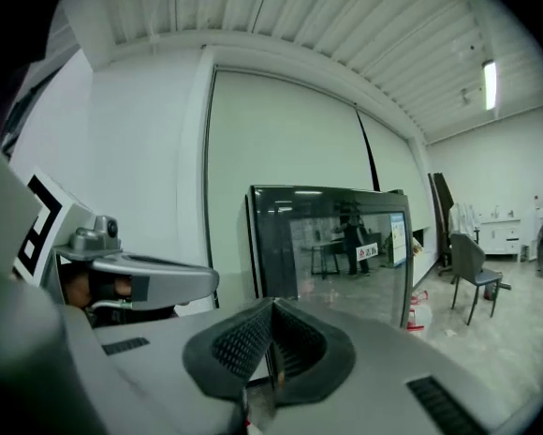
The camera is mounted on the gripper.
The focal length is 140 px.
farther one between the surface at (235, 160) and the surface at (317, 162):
The surface at (317, 162).
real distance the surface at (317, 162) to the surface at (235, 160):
69.0cm.
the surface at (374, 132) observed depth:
156.1cm.
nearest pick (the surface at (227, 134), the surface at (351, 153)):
The surface at (227, 134).
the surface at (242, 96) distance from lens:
98.1cm.
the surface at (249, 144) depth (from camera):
95.8cm.
